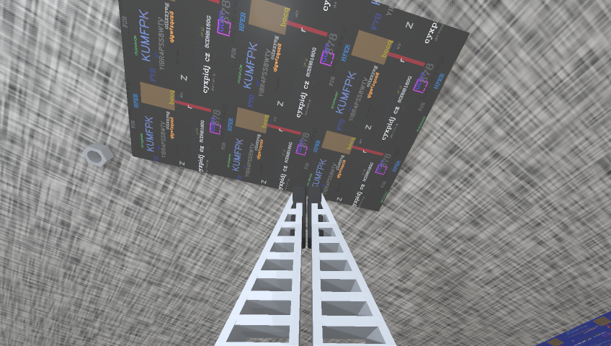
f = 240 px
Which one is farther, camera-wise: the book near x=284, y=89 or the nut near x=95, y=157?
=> The nut
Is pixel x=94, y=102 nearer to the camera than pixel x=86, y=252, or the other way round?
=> Pixel x=94, y=102
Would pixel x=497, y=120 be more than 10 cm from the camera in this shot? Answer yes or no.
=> Yes
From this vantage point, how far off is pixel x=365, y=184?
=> About 23.9 cm
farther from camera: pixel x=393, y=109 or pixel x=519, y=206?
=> Pixel x=519, y=206
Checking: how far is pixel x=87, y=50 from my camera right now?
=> About 19.6 cm
